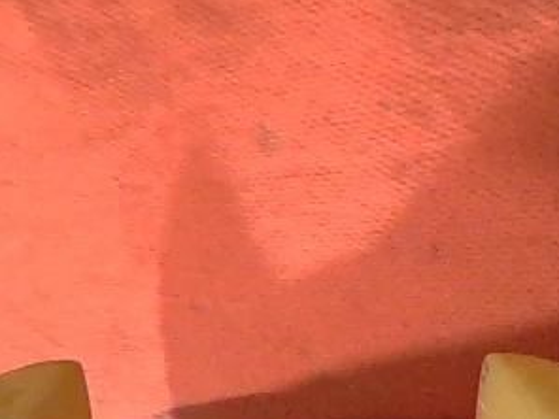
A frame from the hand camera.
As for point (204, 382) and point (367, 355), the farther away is point (204, 382).
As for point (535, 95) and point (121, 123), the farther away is point (121, 123).
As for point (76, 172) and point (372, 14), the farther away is point (76, 172).
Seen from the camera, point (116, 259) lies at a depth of 18.0cm.
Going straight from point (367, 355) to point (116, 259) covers 6.4cm.
